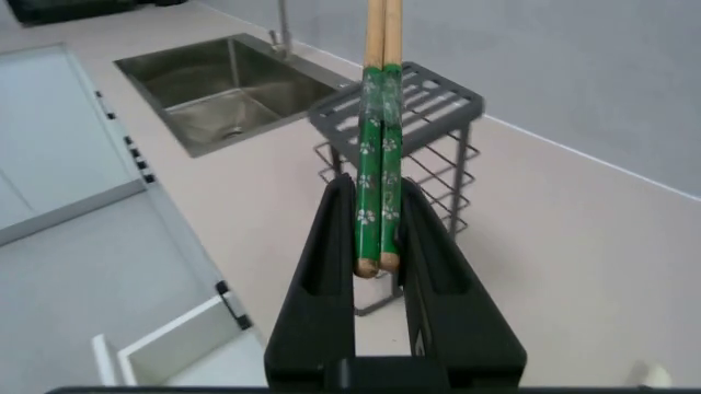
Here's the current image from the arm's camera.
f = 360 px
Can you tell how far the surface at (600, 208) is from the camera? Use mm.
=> Depth: 523 mm.
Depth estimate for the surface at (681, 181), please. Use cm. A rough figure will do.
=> It's 54 cm away.
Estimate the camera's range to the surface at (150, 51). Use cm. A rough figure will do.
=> Looks like 117 cm.
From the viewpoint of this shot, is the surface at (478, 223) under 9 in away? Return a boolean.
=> False
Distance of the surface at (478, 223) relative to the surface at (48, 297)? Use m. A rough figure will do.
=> roughly 1.61 m
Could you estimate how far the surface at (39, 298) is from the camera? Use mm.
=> 1354 mm, roughly.
